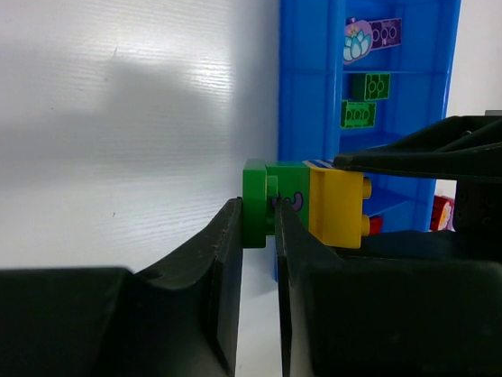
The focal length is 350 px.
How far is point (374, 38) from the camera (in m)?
0.404
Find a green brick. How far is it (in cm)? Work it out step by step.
Location: (357, 114)
Opposite edges: (357, 127), (359, 102)
Size in the image = sqrt((359 - 357)^2 + (127 - 102)^2) = 25 px
True size: about 3.1 cm
Depth = focal length * true size / size in the image = 350 * 3.1 / 25 = 43.4 cm
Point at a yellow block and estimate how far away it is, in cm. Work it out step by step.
Location: (339, 224)
Opposite edges: (336, 246), (340, 170)
Size in the image = sqrt((340 - 336)^2 + (246 - 170)^2) = 76 px
True size: about 3.1 cm
Depth = focal length * true size / size in the image = 350 * 3.1 / 76 = 14.3 cm
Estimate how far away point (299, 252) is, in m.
0.086
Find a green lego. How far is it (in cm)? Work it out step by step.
Location: (369, 86)
Opposite edges: (371, 73), (371, 99)
Size in the image = 99 - 73 = 26 px
True size: about 3.2 cm
Depth = focal length * true size / size in the image = 350 * 3.2 / 26 = 43.1 cm
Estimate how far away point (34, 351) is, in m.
0.029
